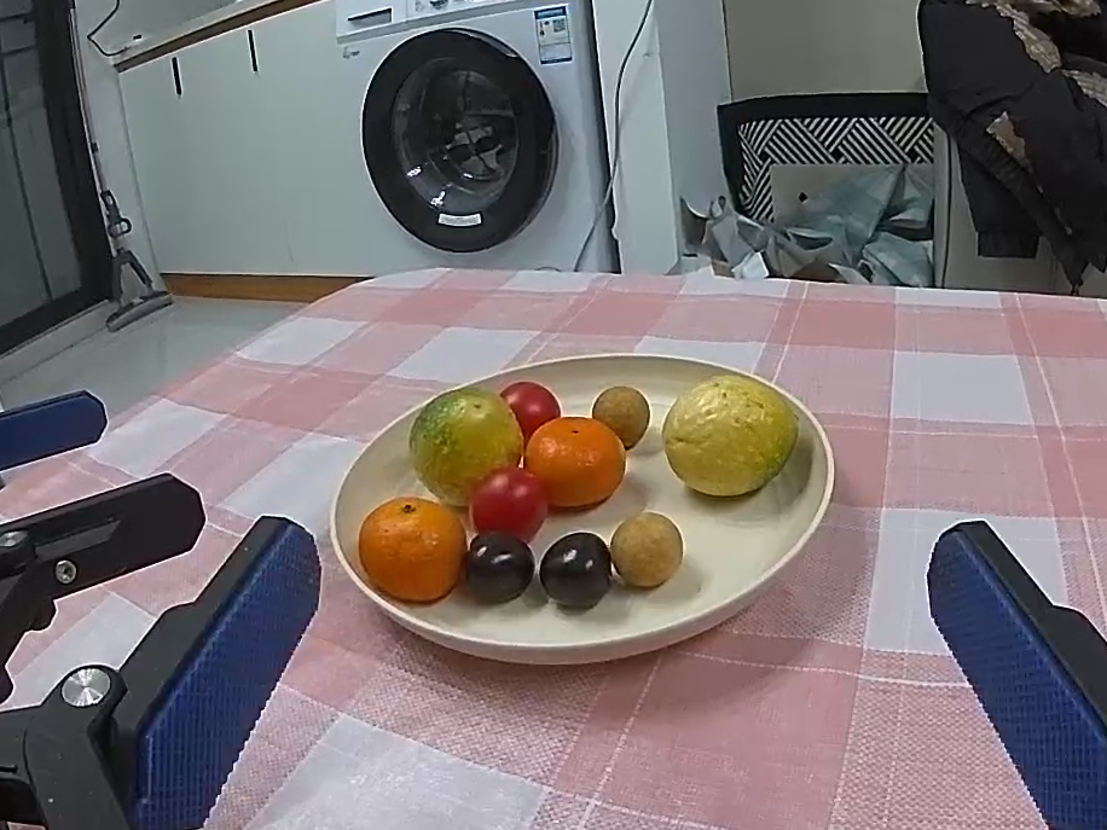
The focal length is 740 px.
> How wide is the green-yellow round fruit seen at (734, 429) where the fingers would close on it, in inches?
About 2.0 in, judging by the image.
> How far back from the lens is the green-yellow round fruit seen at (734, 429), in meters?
Approximately 0.277 m.
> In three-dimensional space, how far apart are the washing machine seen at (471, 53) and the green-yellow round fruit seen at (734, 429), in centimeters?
They're about 130.3 cm apart.
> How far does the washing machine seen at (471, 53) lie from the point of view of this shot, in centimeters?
Somewhere near 138.9 cm.
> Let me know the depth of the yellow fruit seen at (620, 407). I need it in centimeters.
The yellow fruit seen at (620, 407) sits about 32.9 cm away.
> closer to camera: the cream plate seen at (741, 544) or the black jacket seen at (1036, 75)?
It looks like the cream plate is nearer.
